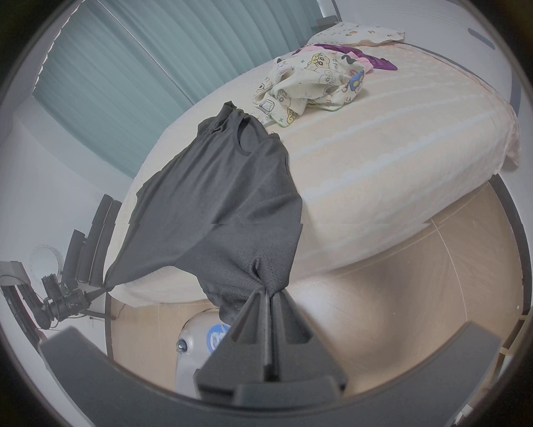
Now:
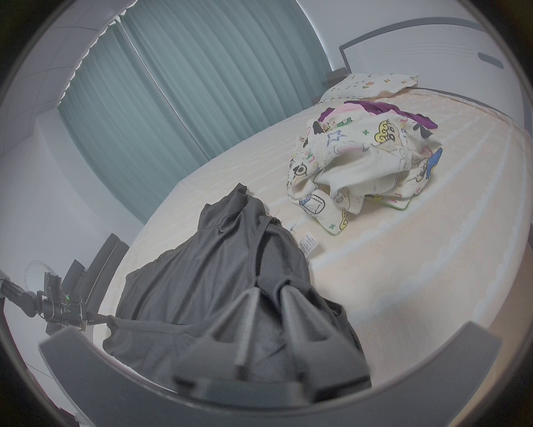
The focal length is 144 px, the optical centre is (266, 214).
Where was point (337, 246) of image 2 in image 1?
[284, 131]
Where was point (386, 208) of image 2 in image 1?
[322, 111]
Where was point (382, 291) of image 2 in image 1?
[306, 145]
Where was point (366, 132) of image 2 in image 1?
[302, 61]
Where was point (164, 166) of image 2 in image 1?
[149, 118]
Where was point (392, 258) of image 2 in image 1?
[316, 131]
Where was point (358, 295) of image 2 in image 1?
[291, 148]
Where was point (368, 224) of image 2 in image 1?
[307, 119]
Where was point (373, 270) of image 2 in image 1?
[302, 137]
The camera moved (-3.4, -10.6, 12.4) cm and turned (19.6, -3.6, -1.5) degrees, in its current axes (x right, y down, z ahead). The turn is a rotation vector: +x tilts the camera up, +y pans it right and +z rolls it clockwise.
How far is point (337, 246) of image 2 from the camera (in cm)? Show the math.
In image 1: (284, 131)
Lens distortion: too large to triangulate
Estimated depth ≈ 16.8 cm
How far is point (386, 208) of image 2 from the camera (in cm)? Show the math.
In image 1: (322, 111)
Lens distortion: too large to triangulate
Estimated depth ≈ 16.5 cm
